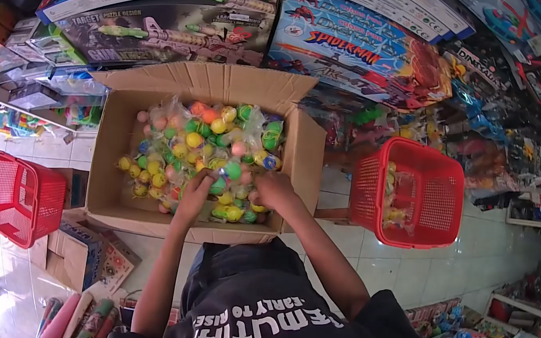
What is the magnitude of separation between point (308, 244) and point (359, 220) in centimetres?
42.2

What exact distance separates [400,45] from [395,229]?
23.16 inches

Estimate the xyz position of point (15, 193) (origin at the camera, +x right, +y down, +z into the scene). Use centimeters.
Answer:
(-110.5, 6.4, 62.6)

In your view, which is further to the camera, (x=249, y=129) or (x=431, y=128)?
(x=431, y=128)

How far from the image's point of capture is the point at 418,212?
32.96 inches

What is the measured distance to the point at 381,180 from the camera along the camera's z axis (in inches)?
22.84

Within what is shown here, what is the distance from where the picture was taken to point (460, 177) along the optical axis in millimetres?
652

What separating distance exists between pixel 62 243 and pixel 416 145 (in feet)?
4.973

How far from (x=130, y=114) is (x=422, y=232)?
0.979 metres

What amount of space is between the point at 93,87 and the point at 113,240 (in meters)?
0.873

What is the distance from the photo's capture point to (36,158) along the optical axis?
1144 mm

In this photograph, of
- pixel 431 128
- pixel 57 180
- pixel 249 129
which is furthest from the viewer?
pixel 431 128

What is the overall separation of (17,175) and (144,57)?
0.859 m

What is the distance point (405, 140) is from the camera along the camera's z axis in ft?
2.079

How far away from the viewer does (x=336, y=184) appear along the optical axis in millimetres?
1579

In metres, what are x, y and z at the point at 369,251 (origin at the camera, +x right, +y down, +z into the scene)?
(0.695, 0.541, 1.519)

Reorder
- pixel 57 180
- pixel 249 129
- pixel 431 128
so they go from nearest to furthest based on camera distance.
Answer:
pixel 249 129 → pixel 57 180 → pixel 431 128

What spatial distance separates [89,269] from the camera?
0.895 meters

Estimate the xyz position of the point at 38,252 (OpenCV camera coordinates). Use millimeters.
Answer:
(-1202, 400, 790)

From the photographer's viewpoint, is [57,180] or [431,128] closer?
[57,180]

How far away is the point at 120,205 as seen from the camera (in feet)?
2.052

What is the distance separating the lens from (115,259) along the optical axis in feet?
3.586
